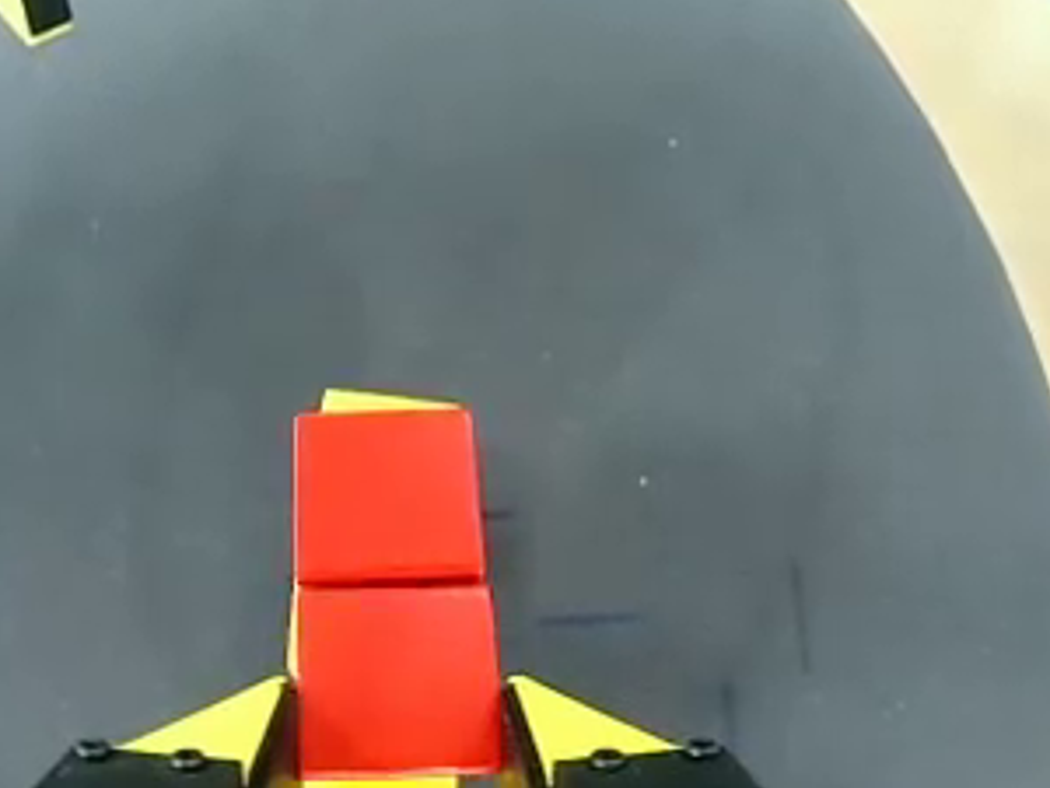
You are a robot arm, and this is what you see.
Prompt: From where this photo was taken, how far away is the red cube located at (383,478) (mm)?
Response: 116 millimeters

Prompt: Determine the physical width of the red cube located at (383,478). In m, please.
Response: 0.03 meters

